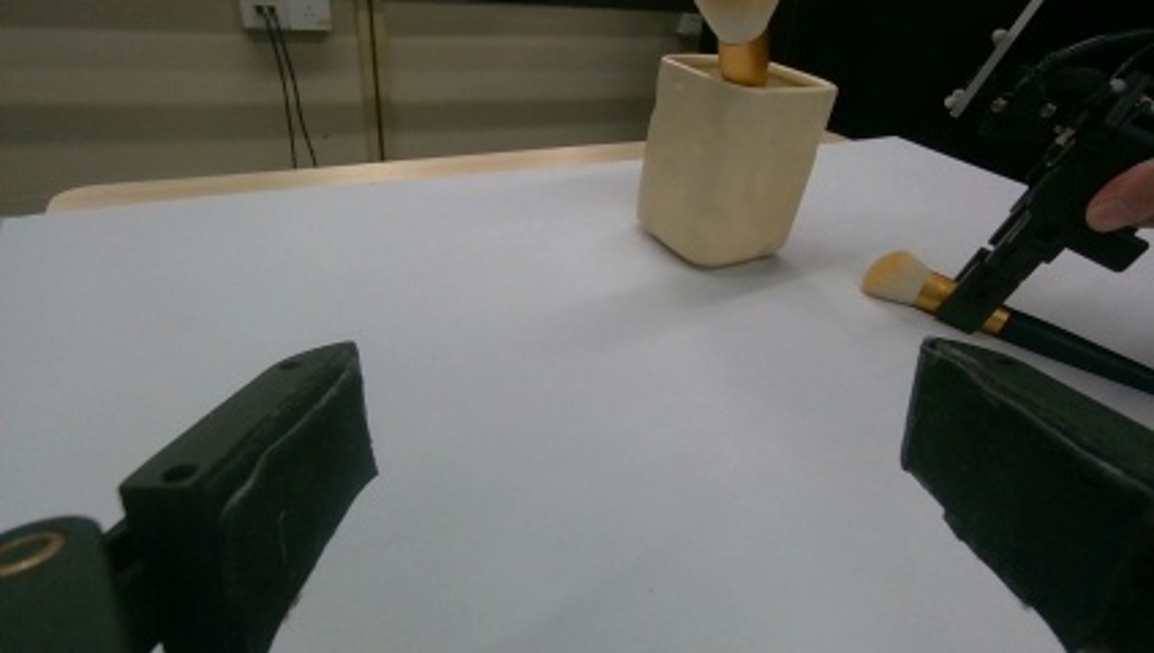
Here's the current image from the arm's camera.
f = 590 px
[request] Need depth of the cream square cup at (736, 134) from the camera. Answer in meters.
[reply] 0.311
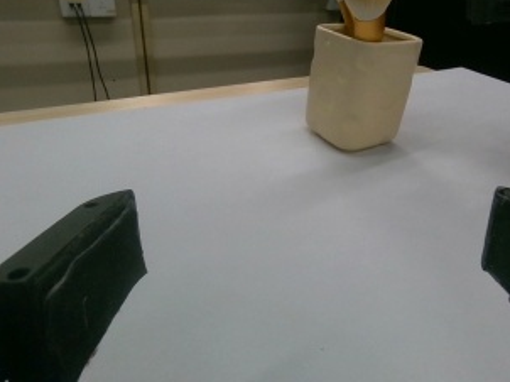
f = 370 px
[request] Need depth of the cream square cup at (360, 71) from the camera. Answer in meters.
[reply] 0.321
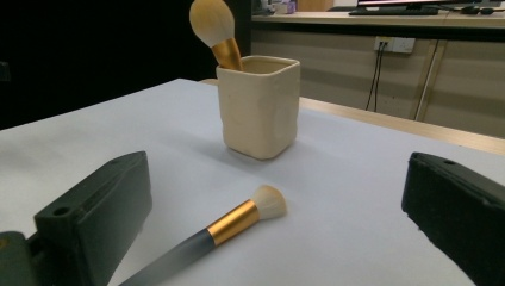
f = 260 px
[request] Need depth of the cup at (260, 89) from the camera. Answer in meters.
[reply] 0.270
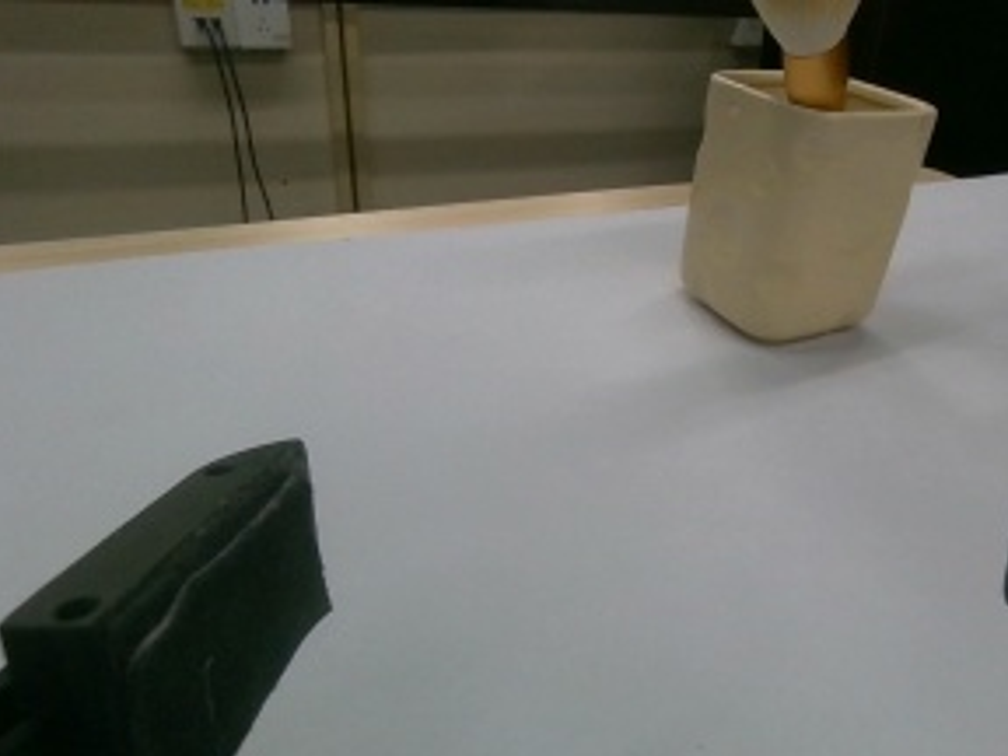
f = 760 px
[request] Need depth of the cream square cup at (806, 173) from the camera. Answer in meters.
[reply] 0.314
